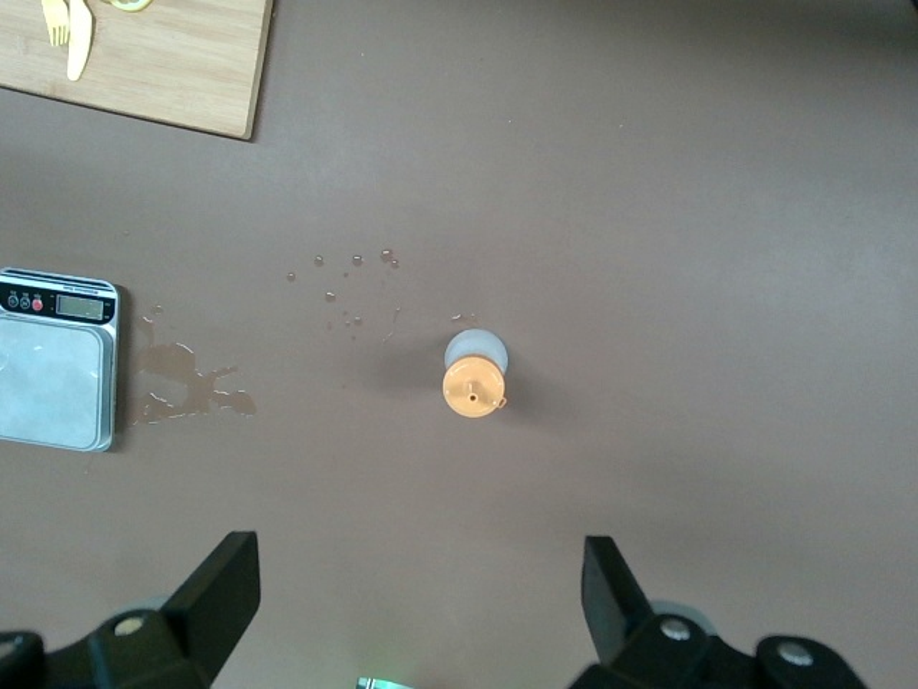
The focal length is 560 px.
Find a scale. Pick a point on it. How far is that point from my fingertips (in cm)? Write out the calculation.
Where the fingertips would meet: at (426, 549), depth ≈ 16.4 cm
Scale: at (59, 319), depth ≈ 63.0 cm
Forward = object depth − fingertip depth = 63.0 − 16.4 = 46.6 cm
Right of the fingertips ≈ -45.1 cm
Down from the fingertips ≈ -9.1 cm
Distance = √(forward² + right² + down²) = √(46.6² + (-45.1)² + (-9.1)²) = 65.5 cm
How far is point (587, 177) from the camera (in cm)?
60.0
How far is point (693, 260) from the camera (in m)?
0.61
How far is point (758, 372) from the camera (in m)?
0.62
